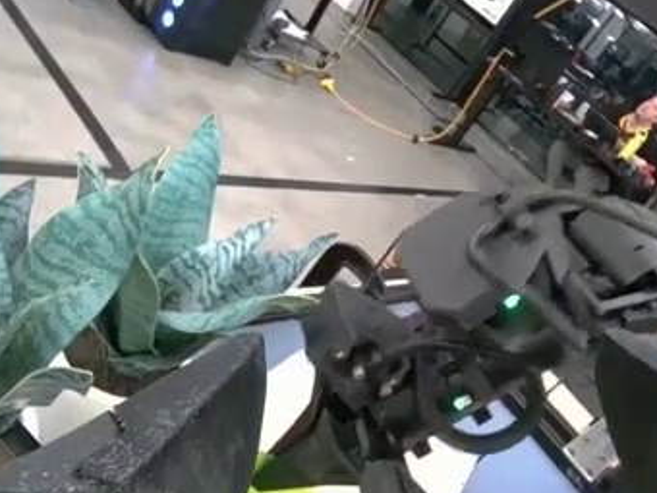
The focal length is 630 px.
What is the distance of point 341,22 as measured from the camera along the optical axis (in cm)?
541.1

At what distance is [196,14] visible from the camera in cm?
376.8

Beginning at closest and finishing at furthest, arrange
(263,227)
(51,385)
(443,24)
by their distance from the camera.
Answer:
(51,385), (263,227), (443,24)

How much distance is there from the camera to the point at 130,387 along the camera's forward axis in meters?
0.437

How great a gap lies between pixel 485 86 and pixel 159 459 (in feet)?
17.515

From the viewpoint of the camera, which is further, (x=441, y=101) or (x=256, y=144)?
(x=441, y=101)

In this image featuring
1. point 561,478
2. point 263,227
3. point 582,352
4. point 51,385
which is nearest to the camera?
point 51,385

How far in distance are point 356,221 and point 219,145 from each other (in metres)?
2.949

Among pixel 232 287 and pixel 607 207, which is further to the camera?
pixel 232 287

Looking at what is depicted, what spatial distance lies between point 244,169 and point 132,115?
571 millimetres

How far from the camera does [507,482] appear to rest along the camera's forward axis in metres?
0.703

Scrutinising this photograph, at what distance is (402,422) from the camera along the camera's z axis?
1.087ft

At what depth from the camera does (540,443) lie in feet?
2.639

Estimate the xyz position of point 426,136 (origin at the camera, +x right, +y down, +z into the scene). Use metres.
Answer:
(0.825, -0.924, 5.218)

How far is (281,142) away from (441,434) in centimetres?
343.5

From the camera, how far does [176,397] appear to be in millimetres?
80

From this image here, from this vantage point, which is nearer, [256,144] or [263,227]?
[263,227]

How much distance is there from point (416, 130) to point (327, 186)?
76.51 inches

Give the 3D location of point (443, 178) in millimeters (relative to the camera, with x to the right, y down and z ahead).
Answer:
(888, -519, 4763)

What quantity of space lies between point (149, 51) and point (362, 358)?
3.721m

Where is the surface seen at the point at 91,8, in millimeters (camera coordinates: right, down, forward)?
(-1364, -1379, 3738)

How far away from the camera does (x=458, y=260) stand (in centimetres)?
28.9

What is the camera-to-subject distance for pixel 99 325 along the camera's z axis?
415 millimetres
